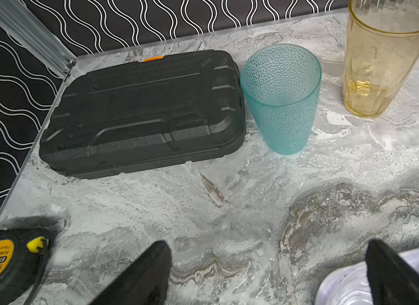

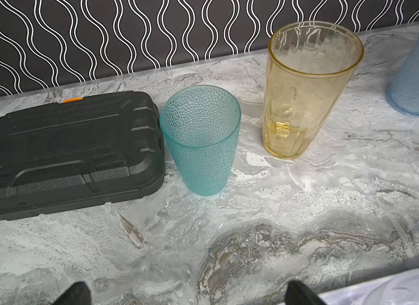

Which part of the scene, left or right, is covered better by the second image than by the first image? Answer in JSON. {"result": "right"}
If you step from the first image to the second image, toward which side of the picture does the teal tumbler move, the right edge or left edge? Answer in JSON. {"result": "left edge"}
